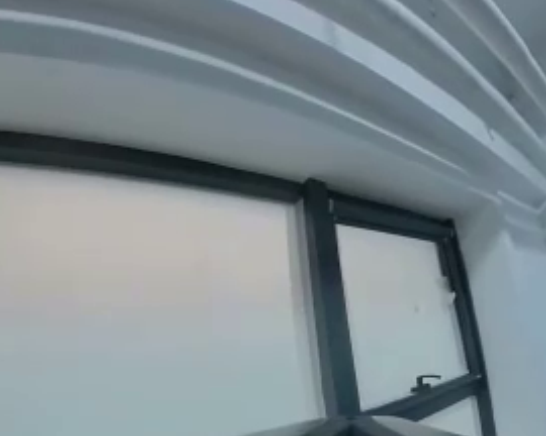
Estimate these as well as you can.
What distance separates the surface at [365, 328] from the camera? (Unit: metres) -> roughly 0.998m
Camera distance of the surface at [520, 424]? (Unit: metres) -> roughly 0.912m
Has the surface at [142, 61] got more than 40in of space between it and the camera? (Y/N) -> N
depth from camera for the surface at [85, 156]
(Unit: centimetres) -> roughly 82.8cm
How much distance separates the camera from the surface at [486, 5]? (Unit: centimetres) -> roughly 64.7cm
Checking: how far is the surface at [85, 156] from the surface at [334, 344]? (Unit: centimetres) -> roughly 90.0cm
